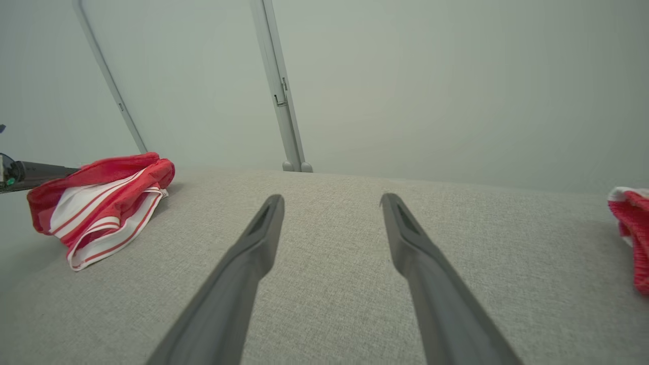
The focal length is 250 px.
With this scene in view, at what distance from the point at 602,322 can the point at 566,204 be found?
0.459 feet

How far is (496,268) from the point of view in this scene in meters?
0.180

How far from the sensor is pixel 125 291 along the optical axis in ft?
0.712

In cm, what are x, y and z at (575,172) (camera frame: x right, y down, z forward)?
(45.6, -2.0, 44.3)

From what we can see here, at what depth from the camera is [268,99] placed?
0.706m

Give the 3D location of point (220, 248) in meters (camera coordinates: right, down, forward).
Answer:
(-0.103, 0.065, 0.246)

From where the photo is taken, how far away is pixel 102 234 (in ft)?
0.869

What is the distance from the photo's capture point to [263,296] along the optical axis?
0.187m

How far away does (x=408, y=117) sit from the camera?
551mm

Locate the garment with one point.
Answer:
(101,202)

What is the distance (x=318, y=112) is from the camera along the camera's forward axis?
658mm

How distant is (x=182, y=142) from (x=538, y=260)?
3.691 feet

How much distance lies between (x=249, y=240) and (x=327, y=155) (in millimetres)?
636

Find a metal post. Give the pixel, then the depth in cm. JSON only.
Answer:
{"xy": [284, 102], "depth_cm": 69.1}

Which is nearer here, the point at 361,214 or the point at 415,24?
the point at 361,214

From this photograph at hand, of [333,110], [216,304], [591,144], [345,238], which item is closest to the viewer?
[216,304]

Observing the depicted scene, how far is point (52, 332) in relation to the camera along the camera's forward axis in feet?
0.638

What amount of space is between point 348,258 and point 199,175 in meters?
0.379

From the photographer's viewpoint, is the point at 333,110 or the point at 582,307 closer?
the point at 582,307
